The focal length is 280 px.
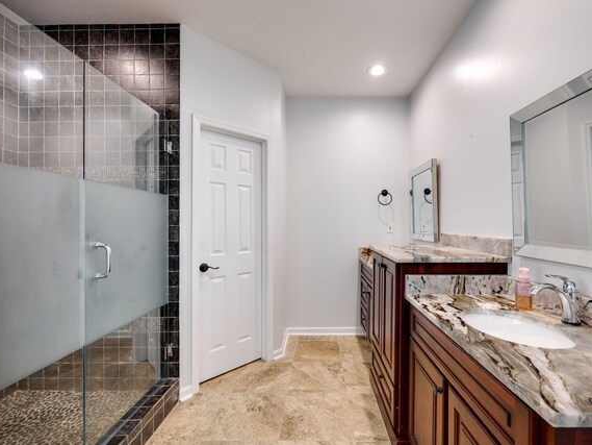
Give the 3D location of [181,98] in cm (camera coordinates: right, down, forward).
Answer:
(-82, -89, 207)

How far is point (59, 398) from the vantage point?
58.7 inches

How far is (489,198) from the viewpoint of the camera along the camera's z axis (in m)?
1.62

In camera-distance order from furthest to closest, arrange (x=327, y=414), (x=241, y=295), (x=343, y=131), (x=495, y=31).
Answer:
(x=343, y=131)
(x=241, y=295)
(x=327, y=414)
(x=495, y=31)

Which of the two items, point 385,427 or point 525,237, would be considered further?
point 385,427

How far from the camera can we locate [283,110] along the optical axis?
2.97 metres

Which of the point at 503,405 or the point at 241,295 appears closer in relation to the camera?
the point at 503,405

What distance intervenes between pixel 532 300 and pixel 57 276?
209 cm

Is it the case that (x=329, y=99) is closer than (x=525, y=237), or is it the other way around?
(x=525, y=237)

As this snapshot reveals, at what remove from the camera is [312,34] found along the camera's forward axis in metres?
2.11

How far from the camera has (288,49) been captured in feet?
7.55

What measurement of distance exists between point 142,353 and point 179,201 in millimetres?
1048

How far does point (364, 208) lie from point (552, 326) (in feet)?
7.29

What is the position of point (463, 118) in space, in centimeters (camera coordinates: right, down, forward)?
(115, -71, 192)

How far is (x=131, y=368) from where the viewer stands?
1851mm

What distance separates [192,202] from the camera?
2.12 meters

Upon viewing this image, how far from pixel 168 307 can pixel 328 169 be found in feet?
6.74

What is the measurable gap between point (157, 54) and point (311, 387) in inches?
106

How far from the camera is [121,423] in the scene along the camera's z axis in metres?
1.62

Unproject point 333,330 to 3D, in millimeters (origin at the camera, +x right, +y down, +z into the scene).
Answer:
(416, 1191, 3125)

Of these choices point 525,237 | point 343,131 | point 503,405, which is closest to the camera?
point 503,405

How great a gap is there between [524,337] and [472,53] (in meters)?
1.70

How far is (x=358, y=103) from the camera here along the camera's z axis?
3.12 m
